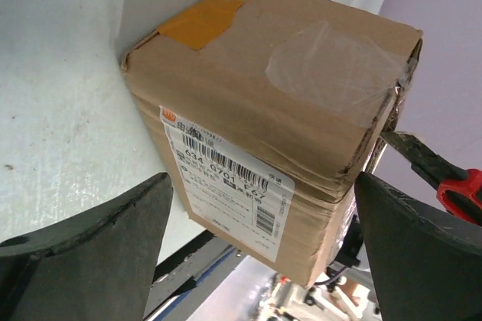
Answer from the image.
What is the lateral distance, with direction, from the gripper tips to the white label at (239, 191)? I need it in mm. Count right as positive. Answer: -12
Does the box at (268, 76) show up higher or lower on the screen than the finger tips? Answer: higher
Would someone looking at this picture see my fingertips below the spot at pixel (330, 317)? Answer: no
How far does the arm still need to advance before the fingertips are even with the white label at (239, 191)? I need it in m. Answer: 0.005
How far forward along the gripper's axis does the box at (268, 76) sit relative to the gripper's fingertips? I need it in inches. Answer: 1.1
